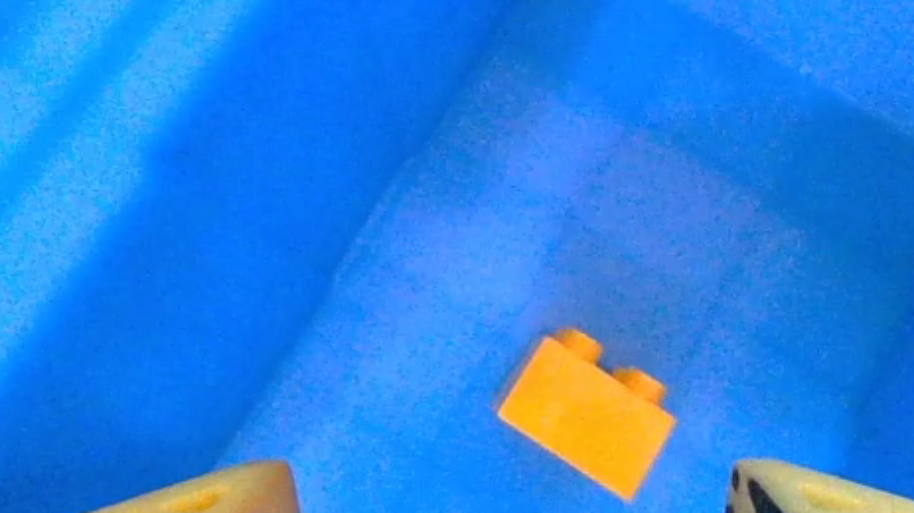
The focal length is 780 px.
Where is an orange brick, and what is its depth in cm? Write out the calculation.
Position in the image: (585, 415)
Endpoints: (523, 364), (660, 453)
Apparent span = √((660 - 523)² + (453 - 364)²) = 163 px
Physical span ≈ 3.3 cm
Depth = focal length · physical span / apparent span = 780 · 3.3 / 163 = 15.8 cm
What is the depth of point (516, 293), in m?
0.192
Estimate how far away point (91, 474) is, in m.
0.115
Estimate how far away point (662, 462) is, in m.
0.186
